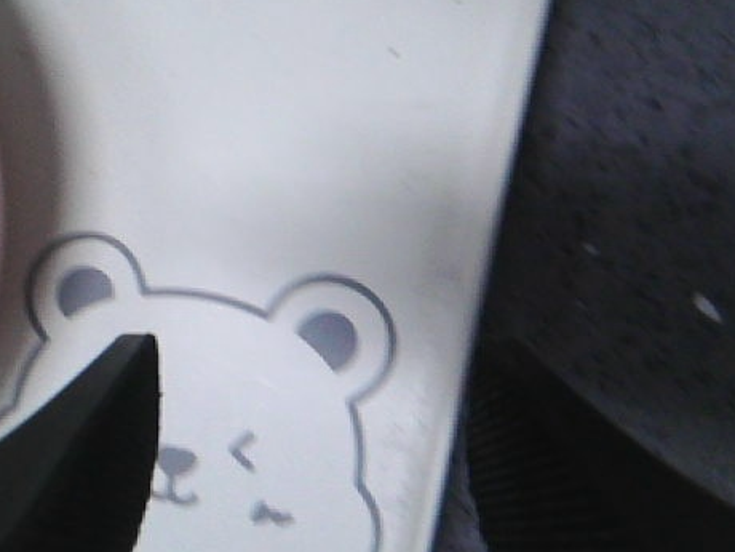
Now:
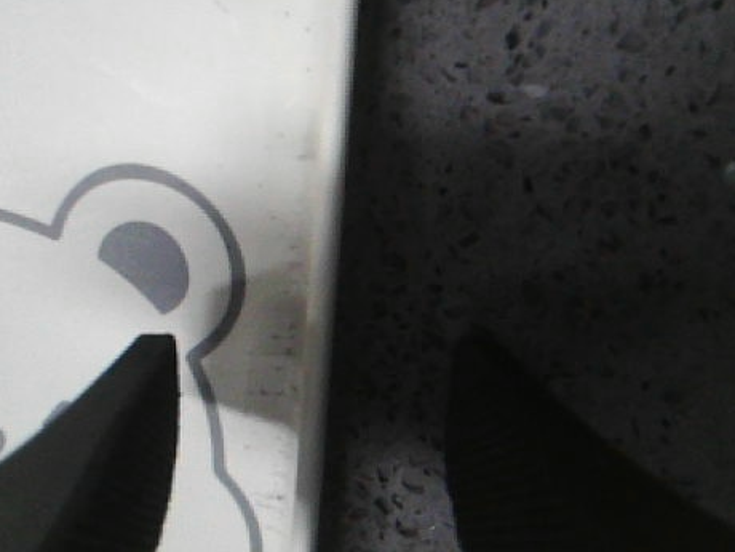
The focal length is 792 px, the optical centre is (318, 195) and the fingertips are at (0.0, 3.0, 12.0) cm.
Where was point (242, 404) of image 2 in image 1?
[383, 437]
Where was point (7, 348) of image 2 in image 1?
[216, 397]
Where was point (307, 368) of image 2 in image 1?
[432, 413]
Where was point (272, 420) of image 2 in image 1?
[404, 449]
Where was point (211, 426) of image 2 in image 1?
[356, 452]
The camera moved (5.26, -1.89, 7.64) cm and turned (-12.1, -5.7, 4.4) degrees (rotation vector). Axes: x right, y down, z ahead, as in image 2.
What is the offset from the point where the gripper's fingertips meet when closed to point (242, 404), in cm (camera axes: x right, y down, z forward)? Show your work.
Match in image 1: (383, 437)
Lens distortion: small
Without the rotation = (383, 437) rotated by (12.1, 5.7, -4.4) degrees = (471, 256)
Shift in x = 471 − 242 = 229 px
Pixels from centre = 471 − 318 = 153 px
Depth = (focal length × move right − pixels from centre × move ahead) ÷ shift = (792 × 5.26 − 153 × 7.64) ÷ 229 = (4165.92 − 1168.92) ÷ 229 = 2997 ÷ 229 = 13.1 cm
Right of the camera = (x − centre x) × depth ÷ focal length = (242 − 318) × 13.1 ÷ 792 = -1.3 cm
Down from the camera = (y − centre y) × depth ÷ focal length = (404 − 195) × 13.1 ÷ 792 = 3.5 cm
From the fingertips = (right, down, depth) − fingertips = (-1.3, 3.5, 13.1) − (0.0, 3.0, 12.0) = (-1.3, 0.5, 1.1) cm
Between the fingers? maybe
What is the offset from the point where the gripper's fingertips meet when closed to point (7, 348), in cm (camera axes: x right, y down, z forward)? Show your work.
Match in image 1: (216, 397)
Lens distortion: small
Without the rotation = (216, 397) rotated by (12.1, 5.7, -4.4) degrees = (306, 229)
Shift in x = 306 − 7 = 299 px
Pixels from centre = 306 − 318 = -12 px
Depth = (focal length × move right − pixels from centre × move ahead) ÷ shift = (792 × 5.26 − (-12) × 7.64) ÷ 299 = (4165.92 − (-91.68)) ÷ 299 = 4257.6 ÷ 299 = 14.2 cm
Right of the camera = (x − centre x) × depth ÷ focal length = (7 − 318) × 14.2 ÷ 792 = -5.6 cm
Down from the camera = (y − centre y) × depth ÷ focal length = (348 − 195) × 14.2 ÷ 792 = 2.7 cm
From the fingertips = (right, down, depth) − fingertips = (-5.6, 2.7, 14.2) − (0.0, 3.0, 12.0) = (-5.6, -0.3, 2.2) cm
Between the fingers? no
